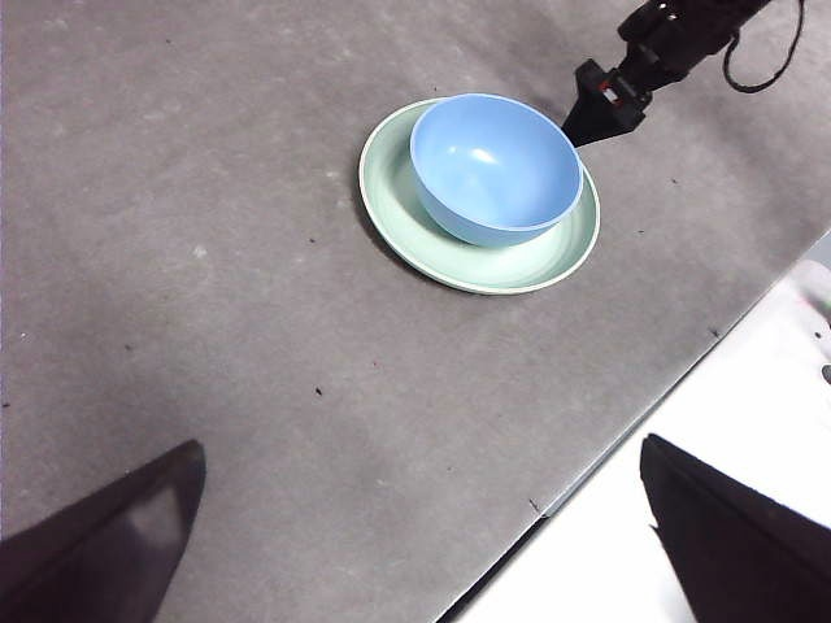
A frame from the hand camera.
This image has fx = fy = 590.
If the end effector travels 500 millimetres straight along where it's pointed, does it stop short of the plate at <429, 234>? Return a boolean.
False

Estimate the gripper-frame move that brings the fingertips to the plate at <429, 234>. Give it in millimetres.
Right by 2 millimetres / down by 34 millimetres / forward by 354 millimetres

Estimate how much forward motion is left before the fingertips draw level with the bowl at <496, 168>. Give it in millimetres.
420 millimetres

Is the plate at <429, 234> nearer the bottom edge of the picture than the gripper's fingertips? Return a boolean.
False

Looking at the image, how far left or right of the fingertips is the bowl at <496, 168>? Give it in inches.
Right by 2.4 inches

